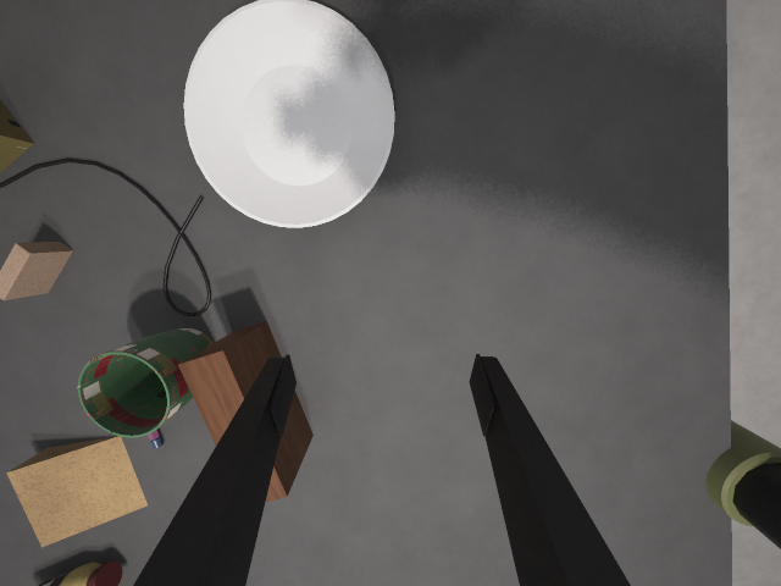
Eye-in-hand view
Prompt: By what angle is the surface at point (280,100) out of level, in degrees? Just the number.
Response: 0

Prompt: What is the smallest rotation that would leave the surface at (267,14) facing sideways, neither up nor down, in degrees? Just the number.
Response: 57

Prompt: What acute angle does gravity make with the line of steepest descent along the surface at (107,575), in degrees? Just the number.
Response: 0

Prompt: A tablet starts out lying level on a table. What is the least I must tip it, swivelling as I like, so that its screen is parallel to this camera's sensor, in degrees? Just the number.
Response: 11

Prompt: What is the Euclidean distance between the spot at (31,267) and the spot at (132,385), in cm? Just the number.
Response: 14

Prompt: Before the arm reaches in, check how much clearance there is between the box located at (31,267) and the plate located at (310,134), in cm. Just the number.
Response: 17

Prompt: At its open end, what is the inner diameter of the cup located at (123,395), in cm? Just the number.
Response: 7

